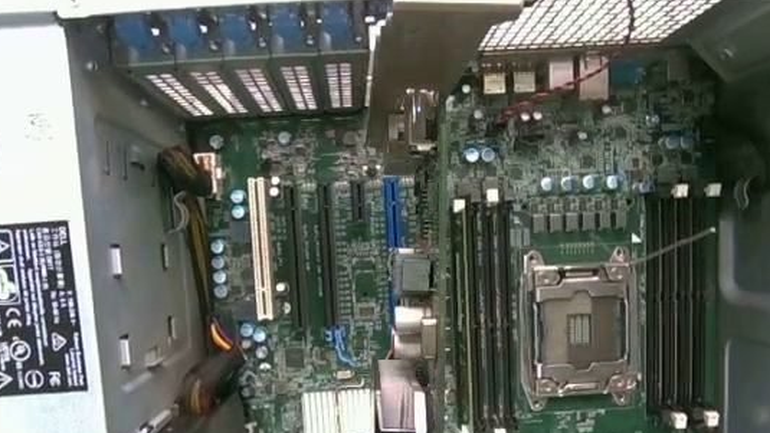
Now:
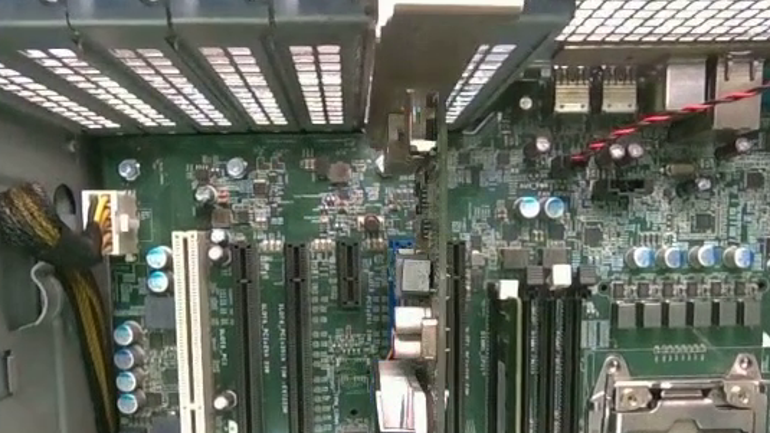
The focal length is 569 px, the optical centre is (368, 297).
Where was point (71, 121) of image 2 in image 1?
[186, 111]
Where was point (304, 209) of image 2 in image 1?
[328, 162]
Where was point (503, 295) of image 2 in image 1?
[455, 209]
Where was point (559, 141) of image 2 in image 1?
[490, 112]
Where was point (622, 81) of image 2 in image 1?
[526, 72]
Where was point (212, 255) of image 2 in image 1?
[272, 193]
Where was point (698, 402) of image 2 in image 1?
[590, 278]
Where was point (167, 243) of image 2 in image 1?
[243, 187]
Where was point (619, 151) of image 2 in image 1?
[527, 116]
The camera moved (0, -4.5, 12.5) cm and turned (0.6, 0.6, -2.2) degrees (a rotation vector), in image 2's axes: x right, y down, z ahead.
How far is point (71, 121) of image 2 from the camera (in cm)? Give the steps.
In image 1: (186, 111)
Lens distortion: small
Corrected for the turn = (186, 111) rotated by (-0.6, -0.6, 2.2) degrees = (187, 110)
Shift in x = 187 − 71 = 116 px
Pixels from centre = 187 − 368 = -181 px
Depth = (focal length × move right − pixels from centre × move ahead) ÷ shift = (569 × 0 − (-181) × 12.5) ÷ 116 = (0 − (-2262.5)) ÷ 116 = 2262.5 ÷ 116 = 19.5 cm
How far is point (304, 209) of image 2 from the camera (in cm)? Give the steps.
In image 1: (328, 162)
Lens distortion: small
Corrected for the turn = (328, 162) rotated by (-0.6, -0.6, 2.2) degrees = (327, 167)
Shift in y = 167 − 209 = -42 px
Pixels from centre = 167 − 297 = -130 px
Depth = (focal length × move down − pixels from centre × move ahead) ÷ shift = (569 × (-4.5) − (-130) × 12.5) ÷ (-42) = (-2560.5 − (-1625)) ÷ (-42) = -935.5 ÷ (-42) = 22.3 cm
